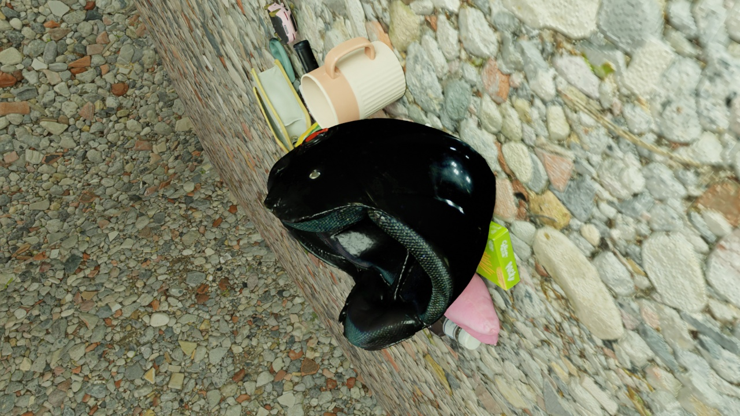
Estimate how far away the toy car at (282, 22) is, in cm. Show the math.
Opposite edges: (274, 1), (293, 44)
Actual size: about 7.6 cm
Size in pixels = sqrt((293 - 274)^2 + (44 - 1)^2) = 47 px
Focal length: about 530 px
Depth = focal length * actual size / size in pixels = 530 * 7.6 / 47 = 85.7 cm
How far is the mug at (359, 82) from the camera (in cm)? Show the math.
Opposite edges: (307, 109), (397, 56)
Actual size: about 12.7 cm
Size in pixels = sqrt((397 - 307)^2 + (109 - 56)^2) = 104 px
Depth = focal length * actual size / size in pixels = 530 * 12.7 / 104 = 64.7 cm
